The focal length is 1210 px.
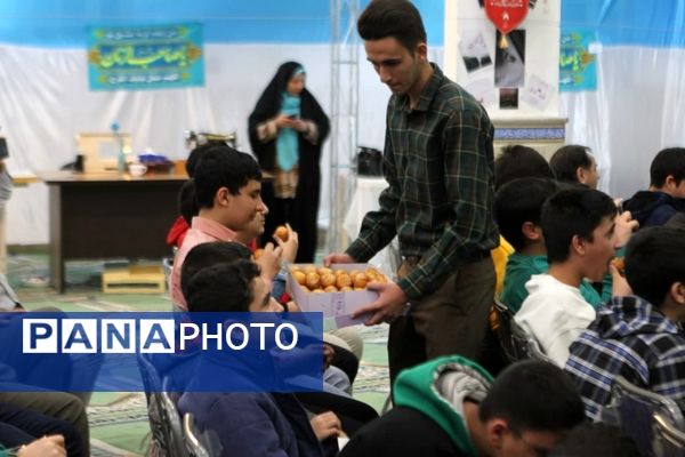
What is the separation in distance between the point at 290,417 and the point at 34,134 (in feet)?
27.8

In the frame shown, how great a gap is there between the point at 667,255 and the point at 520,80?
4242 mm

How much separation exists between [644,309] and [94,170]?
7.12 metres

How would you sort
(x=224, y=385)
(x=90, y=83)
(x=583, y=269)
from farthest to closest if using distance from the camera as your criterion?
(x=90, y=83) > (x=583, y=269) > (x=224, y=385)

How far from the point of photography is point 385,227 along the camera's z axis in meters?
3.83

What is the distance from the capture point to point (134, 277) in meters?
9.02

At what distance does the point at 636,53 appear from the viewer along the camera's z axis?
12430 mm

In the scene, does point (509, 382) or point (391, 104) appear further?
point (391, 104)

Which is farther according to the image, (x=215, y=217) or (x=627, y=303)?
(x=215, y=217)

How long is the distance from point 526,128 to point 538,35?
553 millimetres

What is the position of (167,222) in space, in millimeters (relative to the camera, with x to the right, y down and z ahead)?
(-1342, -48, 9242)

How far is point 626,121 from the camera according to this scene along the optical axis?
493 inches

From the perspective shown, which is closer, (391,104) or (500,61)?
(391,104)

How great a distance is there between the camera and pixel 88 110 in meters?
11.0

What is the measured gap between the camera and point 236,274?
3.00 metres

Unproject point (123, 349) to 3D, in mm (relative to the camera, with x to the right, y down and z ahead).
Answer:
(-1037, 571, 5723)

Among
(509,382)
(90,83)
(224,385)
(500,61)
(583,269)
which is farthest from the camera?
(90,83)

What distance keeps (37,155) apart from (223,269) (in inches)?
328

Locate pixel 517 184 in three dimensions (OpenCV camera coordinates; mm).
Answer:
(583, -146, 4016)

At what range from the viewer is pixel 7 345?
4199 millimetres

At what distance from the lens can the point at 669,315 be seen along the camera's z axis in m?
3.06

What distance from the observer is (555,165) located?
5.43m

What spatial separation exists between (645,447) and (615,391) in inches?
6.3
